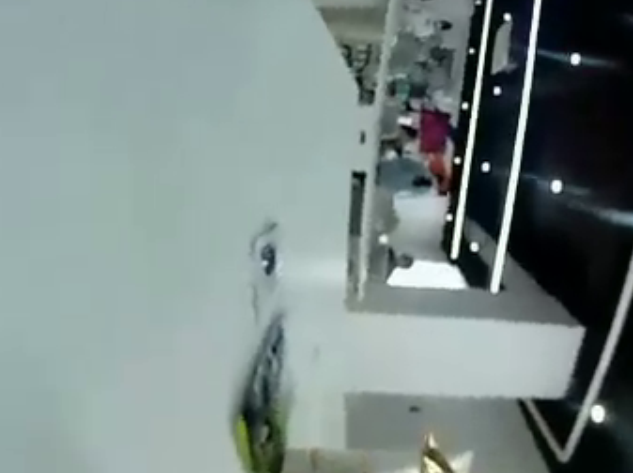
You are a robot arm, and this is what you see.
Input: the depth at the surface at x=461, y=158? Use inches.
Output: Around 233.3 inches.
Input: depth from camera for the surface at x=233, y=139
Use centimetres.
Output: Looks like 23.1 centimetres.
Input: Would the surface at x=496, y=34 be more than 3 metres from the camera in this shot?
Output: Yes
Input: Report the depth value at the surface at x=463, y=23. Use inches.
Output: About 201.0 inches.
